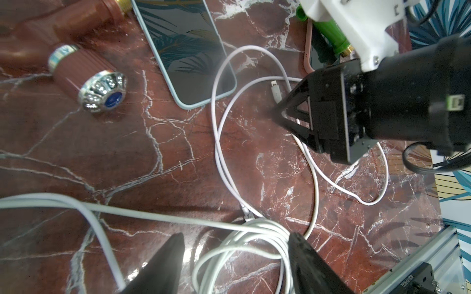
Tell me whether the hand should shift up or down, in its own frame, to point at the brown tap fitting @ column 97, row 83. up
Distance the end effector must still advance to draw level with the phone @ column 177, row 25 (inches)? 6 inches
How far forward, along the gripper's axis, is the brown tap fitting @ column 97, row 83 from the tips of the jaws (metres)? 0.06 metres
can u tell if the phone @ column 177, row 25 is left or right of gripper left
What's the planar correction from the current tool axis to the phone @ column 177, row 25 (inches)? left 2 inches and up 5 inches
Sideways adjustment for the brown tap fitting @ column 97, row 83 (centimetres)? left 9 centimetres
